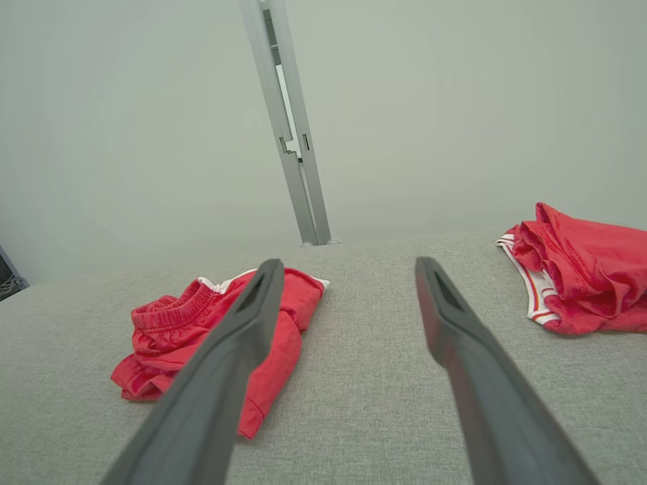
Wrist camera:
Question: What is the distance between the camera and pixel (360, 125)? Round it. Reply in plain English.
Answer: From the lens, pixel (360, 125) is about 28 in away.

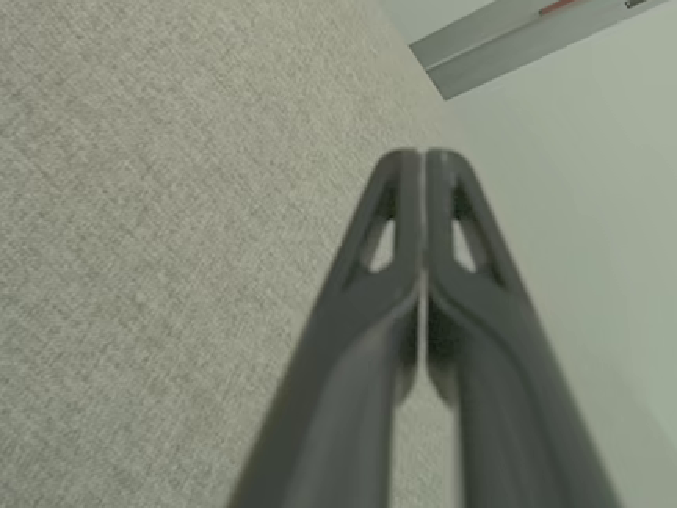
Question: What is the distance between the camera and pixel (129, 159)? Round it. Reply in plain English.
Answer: From the lens, pixel (129, 159) is about 9 in away.

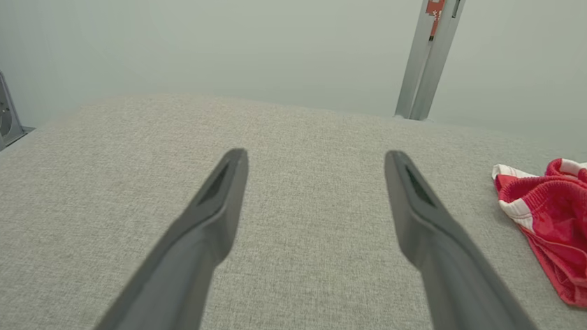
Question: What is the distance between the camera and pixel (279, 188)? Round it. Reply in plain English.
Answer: From the lens, pixel (279, 188) is about 12 in away.

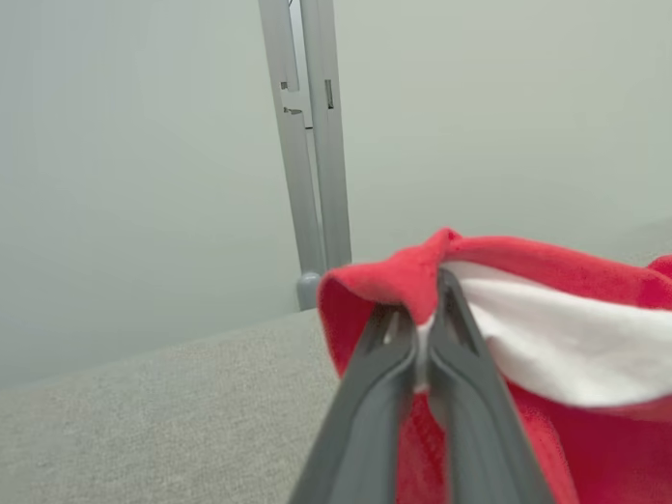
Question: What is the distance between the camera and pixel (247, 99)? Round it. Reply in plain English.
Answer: From the lens, pixel (247, 99) is about 22 in away.

